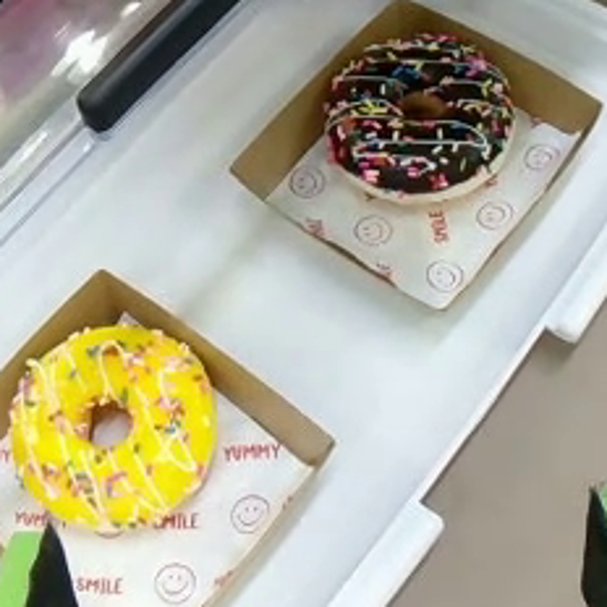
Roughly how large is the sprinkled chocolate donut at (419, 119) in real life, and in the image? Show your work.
Physical size ≈ 9.1 cm
Edges: (328, 117), (514, 117)
Size in the image = 514 - 328 = 186 px
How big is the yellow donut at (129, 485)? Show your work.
Physical size ≈ 9.1 cm
Edges: (112, 328), (112, 532)
Size in the image = 532 - 328 = 204 px
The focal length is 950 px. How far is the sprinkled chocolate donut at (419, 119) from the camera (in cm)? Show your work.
Depth = focal length * physical size / size in the image = 950 * 9.1 / 186 = 46.5 cm
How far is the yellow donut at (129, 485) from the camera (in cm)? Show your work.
Depth = focal length * physical size / size in the image = 950 * 9.1 / 204 = 42.4 cm
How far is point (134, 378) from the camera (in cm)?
40.7
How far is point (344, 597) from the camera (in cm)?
36.7
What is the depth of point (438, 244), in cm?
44.3
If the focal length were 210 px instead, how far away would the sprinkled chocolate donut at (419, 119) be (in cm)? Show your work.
Depth = focal length * physical size / size in the image = 210 * 9.1 / 186 = 10.3 cm
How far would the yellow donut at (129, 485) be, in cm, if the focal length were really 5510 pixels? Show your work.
Depth = focal length * physical size / size in the image = 5510 * 9.1 / 204 = 245.8 cm
